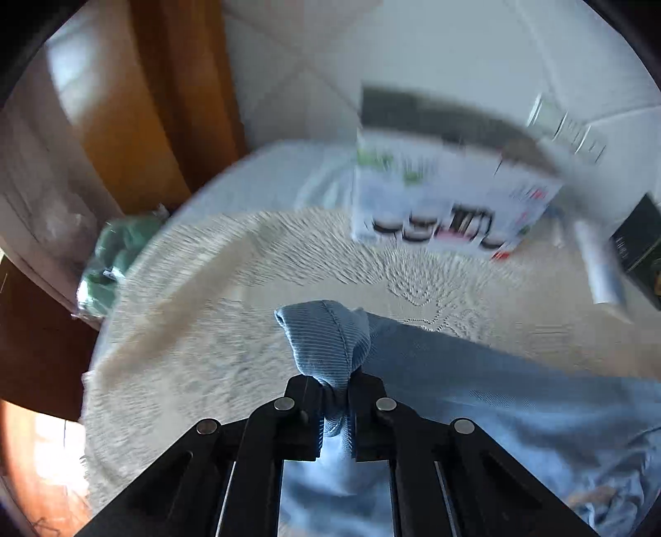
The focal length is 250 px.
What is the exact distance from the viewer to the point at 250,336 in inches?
7.97

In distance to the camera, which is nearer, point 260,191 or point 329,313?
point 329,313

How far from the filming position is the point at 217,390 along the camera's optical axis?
0.584 ft

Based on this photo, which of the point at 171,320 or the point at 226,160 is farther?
the point at 226,160

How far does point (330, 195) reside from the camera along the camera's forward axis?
28.6cm

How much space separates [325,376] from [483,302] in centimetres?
19.5

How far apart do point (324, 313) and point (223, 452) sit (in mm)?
78

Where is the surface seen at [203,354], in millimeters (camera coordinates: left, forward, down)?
(112, 192, 60)

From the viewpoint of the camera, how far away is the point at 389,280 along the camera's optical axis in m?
0.230

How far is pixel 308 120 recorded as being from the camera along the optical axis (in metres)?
0.497

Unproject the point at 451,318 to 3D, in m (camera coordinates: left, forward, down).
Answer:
(-0.107, 0.211, 0.030)

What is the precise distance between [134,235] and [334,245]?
42.7cm

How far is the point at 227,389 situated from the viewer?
0.179m

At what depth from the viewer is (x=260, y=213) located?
0.878ft

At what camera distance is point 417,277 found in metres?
0.232

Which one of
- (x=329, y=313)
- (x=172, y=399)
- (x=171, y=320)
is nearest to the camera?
(x=329, y=313)

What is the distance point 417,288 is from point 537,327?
148mm

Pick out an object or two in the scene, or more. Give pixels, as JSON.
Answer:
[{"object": "cream lace cloth", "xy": [198, 331]}, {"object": "blurred printed box", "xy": [450, 198]}]
